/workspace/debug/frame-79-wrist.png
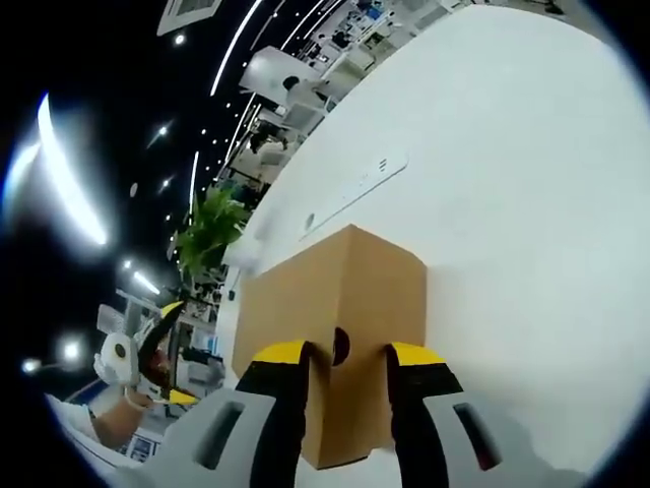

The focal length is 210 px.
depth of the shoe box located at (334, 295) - 4.7 in.
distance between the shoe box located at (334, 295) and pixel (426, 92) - 14.5 in.
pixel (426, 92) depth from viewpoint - 10.9 in.
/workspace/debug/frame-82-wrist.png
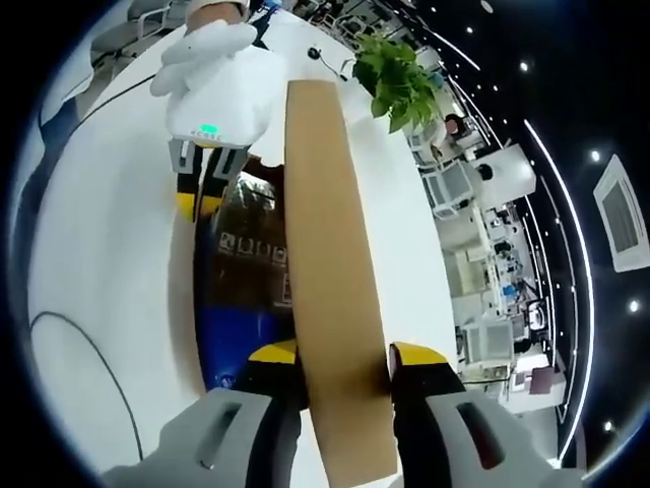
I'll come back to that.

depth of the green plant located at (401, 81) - 17.2 in.
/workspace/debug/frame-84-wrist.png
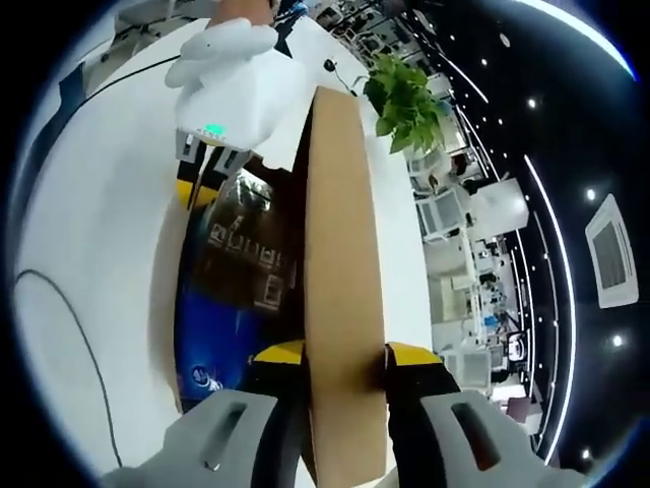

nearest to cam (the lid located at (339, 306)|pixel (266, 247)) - The lid located at (339, 306).
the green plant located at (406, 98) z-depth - 19.0 in.
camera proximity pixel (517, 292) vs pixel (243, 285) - Pixel (243, 285).
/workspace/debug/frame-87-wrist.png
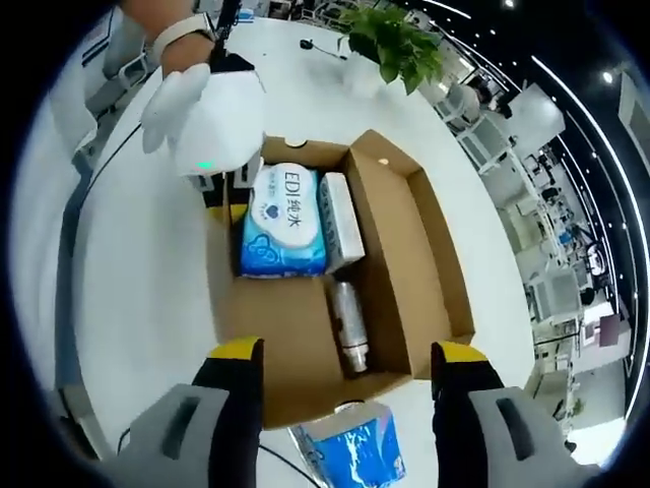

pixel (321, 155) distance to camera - 10.5 in.
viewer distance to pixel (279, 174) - 9.4 in.
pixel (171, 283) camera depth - 7.6 in.
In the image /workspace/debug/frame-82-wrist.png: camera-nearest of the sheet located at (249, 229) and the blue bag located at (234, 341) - The blue bag.
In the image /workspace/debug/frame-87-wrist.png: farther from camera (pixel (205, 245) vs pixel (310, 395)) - Pixel (205, 245).
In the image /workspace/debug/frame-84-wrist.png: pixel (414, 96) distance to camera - 18.7 in.
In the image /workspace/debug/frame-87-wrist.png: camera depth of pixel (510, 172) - 80.3 in.
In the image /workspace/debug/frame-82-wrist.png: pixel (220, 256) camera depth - 7.6 in.
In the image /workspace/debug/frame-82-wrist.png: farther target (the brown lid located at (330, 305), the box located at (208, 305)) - The box.
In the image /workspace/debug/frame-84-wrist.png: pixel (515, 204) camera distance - 148.7 in.
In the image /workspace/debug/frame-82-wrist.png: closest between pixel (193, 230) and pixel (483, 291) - Pixel (193, 230).
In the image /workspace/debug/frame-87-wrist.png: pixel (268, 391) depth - 7.6 in.
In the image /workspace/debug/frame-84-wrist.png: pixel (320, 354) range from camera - 3.5 in.
